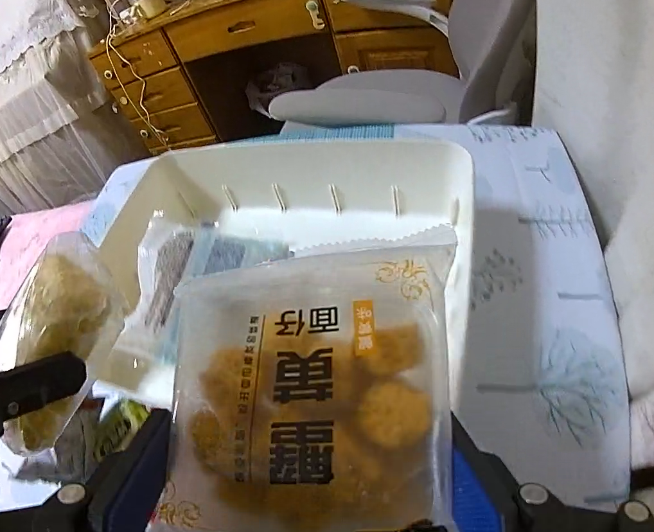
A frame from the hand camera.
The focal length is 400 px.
Would you say the tree-print tablecloth at pixel (550, 328) sits under 60 cm away from the camera? Yes or no?
Answer: Yes
Is the point at (227, 375) nearer than 15 cm to the camera or not? Yes or no?
Answer: Yes
Report the depth value at the point at (400, 486).
Answer: Roughly 8.2 cm from the viewpoint.
Looking at this photo, would you say the point at (293, 69) is nearer to the camera than the point at (324, 105)? Yes or no?
Answer: No
Tell me the distance from the camera to the point at (239, 44).
Answer: It's 102.4 cm away.
Would you say the point at (130, 434) or the point at (426, 35) is farther from the camera?
Answer: The point at (426, 35) sits farther back.
Straight-line distance, the tree-print tablecloth at pixel (550, 328) to the point at (324, 105)?
Answer: It's about 38.1 cm.
